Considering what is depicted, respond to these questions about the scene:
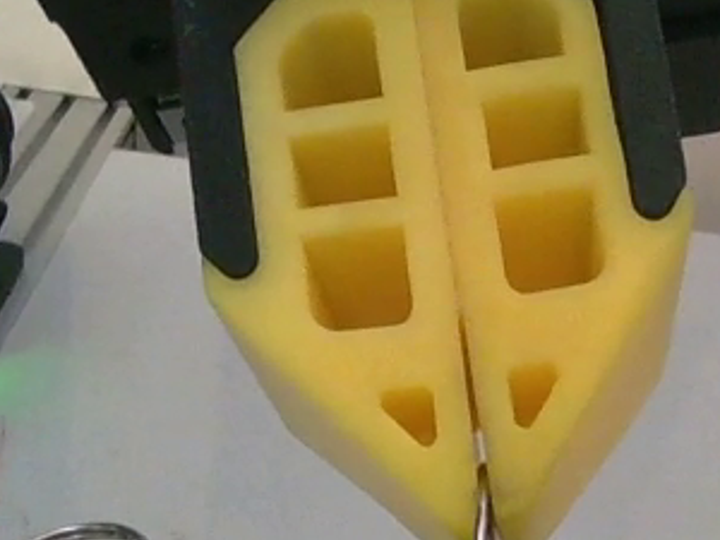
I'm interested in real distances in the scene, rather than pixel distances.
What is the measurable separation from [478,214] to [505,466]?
0.025 metres

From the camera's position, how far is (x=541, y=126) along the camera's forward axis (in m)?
0.100

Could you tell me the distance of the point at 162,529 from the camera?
0.368 meters

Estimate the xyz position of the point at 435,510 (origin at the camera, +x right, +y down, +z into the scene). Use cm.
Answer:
(0.7, 2.3, 8.9)

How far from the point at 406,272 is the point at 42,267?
43.9 cm

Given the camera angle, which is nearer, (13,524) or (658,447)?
(13,524)

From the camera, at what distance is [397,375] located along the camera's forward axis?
92mm

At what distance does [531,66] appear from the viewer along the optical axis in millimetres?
98

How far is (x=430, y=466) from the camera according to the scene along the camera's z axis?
90 mm

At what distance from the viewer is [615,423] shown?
98mm

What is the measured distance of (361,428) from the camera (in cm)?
9.1

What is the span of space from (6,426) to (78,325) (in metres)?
0.074

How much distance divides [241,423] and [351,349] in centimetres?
33.8

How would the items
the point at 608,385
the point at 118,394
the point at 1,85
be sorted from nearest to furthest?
the point at 608,385 < the point at 118,394 < the point at 1,85

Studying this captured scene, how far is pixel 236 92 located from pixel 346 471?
42mm

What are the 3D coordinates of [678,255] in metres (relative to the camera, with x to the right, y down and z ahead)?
(0.033, -0.001, 0.094)

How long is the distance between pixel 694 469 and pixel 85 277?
321mm

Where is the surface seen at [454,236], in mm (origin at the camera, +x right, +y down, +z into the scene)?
(10, -3, 95)

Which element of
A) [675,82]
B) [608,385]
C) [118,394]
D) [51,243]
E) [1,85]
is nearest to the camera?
[608,385]

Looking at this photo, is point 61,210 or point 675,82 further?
point 61,210

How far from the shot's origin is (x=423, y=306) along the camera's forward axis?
94 millimetres

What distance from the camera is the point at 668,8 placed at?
0.142 m

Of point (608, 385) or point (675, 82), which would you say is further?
point (675, 82)
